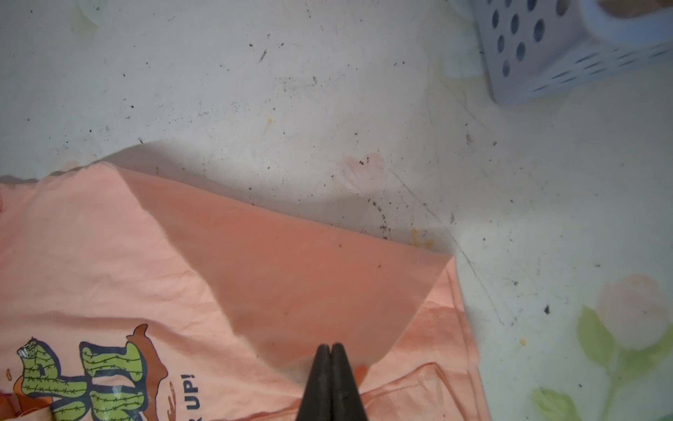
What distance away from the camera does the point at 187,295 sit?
0.695 ft

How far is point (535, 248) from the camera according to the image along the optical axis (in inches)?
6.47

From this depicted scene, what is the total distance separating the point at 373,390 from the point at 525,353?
11.2 cm

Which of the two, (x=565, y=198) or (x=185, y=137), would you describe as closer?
(x=565, y=198)

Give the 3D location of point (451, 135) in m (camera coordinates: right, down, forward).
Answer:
(0.088, -0.058, 0.171)

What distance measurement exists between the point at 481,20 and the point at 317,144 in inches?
5.32

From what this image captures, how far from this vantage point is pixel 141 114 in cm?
21.6

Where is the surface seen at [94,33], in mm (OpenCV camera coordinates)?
(-223, -166, 223)

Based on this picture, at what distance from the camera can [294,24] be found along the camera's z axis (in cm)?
19.0

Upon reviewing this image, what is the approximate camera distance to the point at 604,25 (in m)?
0.086

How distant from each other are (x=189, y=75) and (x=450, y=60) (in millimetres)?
214

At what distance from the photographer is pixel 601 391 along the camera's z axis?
0.524ft

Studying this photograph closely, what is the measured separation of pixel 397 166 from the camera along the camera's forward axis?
17.9 cm

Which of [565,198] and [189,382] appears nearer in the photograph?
[565,198]

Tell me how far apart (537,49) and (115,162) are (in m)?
0.325

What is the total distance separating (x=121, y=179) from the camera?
8.50 inches

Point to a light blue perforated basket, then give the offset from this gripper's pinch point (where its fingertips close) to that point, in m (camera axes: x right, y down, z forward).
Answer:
[539,47], offset (0.104, -0.131, 0.022)
